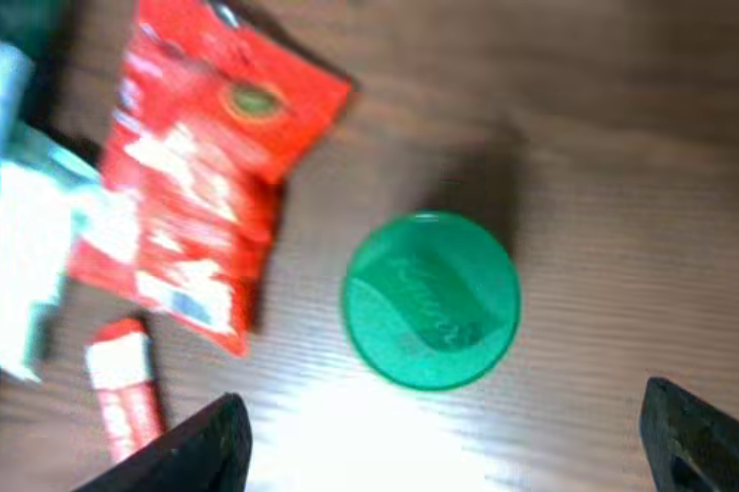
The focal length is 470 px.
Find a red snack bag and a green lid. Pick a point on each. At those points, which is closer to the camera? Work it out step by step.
Red snack bag: at (229, 105), depth: about 21.8 cm
Green lid: at (430, 288), depth: about 16.3 cm
Depths: 16.3 < 21.8
Closer to the camera: green lid
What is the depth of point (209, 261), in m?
0.23
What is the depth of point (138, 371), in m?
0.26
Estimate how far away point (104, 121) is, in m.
0.26
